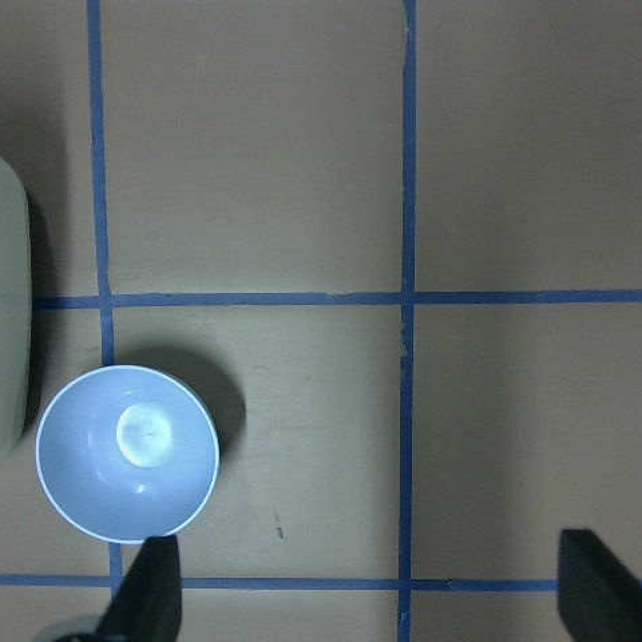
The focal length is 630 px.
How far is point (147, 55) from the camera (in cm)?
46.5
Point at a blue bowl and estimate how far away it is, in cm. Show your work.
Position in the image: (127, 440)
Endpoints: (36, 454), (218, 454)
Apparent size = 218 − 36 = 182 px
Actual size ≈ 13.7 cm
Distance from the camera = focal length × actual size / apparent size = 630 × 13.7 / 182 = 47.4 cm
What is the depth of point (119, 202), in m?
0.486
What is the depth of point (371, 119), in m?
0.468
